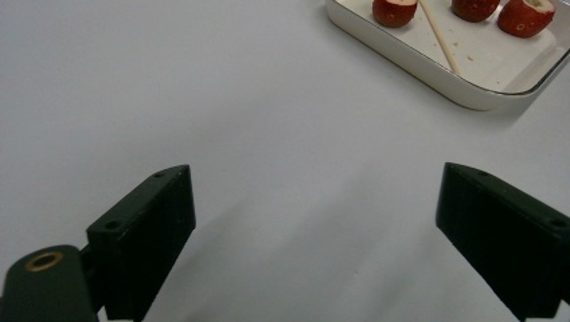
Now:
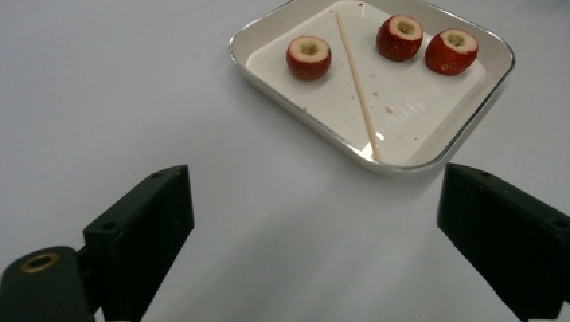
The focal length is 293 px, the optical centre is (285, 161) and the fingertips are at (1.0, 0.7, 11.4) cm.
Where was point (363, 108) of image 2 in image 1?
[446, 54]
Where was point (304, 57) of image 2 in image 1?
[395, 0]
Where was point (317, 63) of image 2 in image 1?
[408, 7]
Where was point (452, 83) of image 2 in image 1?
[526, 44]
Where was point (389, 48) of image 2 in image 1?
[467, 7]
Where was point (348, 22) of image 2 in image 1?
out of view
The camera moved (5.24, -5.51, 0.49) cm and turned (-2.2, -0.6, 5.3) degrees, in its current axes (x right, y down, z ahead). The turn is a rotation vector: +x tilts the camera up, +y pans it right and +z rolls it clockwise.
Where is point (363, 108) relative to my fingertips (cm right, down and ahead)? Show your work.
In image 1: (446, 54)
Lens distortion: small
With the camera's turn undone = (446, 54) rotated by (2.2, 0.6, -5.3) degrees = (441, 25)
Disparity in y = 25 − 108 = -83 px
Pixels from centre = 25 − 161 = -136 px
Depth = (focal length × move down − pixels from centre × move ahead) ÷ disparity = (293 × (-5.51) − (-136) × 0.49) ÷ (-83) = (-1614.43 − (-66.64)) ÷ (-83) = -1547.79 ÷ (-83) = 18.6 cm
Right of the camera = (x − centre x) × depth ÷ focal length = (363 − 285) × 18.6 ÷ 293 = 5.0 cm
Down from the camera = (y − centre y) × depth ÷ focal length = (108 − 161) × 18.6 ÷ 293 = -3.4 cm
Offset = (right, down, depth) − fingertips = (5.0, -3.4, 18.6) − (1.0, 0.7, 11.4) = (4.0, -4.1, 7.2) cm
Between the fingers? no
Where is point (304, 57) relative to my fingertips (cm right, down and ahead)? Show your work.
In image 1: (395, 0)
Lens distortion: small
With the camera's turn undone = (395, 0) rotated by (2.2, 0.6, -5.3) degrees = (385, -26)
Disparity in y = -26 − 57 = -83 px
Pixels from centre = -26 − 161 = -187 px
Depth = (focal length × move down − pixels from centre × move ahead) ÷ disparity = (293 × (-5.51) − (-187) × 0.49) ÷ (-83) = (-1614.43 − (-91.63)) ÷ (-83) = -1522.8 ÷ (-83) = 18.3 cm
Right of the camera = (x − centre x) × depth ÷ focal length = (304 − 285) × 18.3 ÷ 293 = 1.2 cm
Down from the camera = (y − centre y) × depth ÷ focal length = (57 − 161) × 18.3 ÷ 293 = -6.5 cm
Offset = (right, down, depth) − fingertips = (1.2, -6.5, 18.3) − (1.0, 0.7, 11.4) = (0.2, -7.2, 6.9) cm
Between the fingers? no
